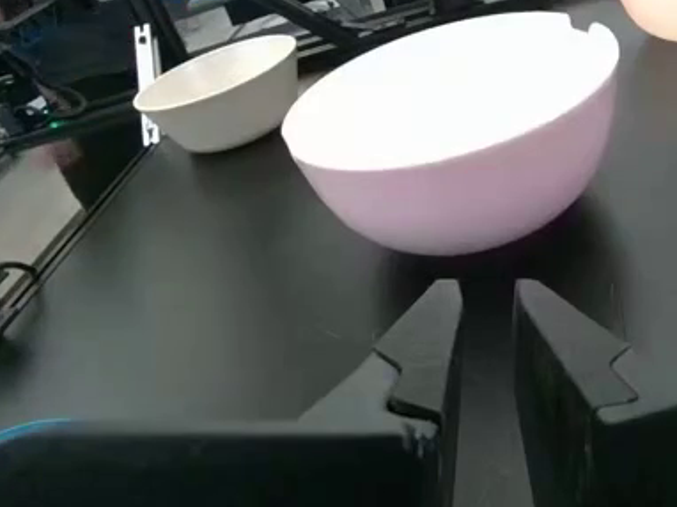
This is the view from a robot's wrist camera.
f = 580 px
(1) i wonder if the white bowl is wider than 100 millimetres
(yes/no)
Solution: yes
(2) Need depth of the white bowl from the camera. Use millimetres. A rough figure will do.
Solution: 416 millimetres
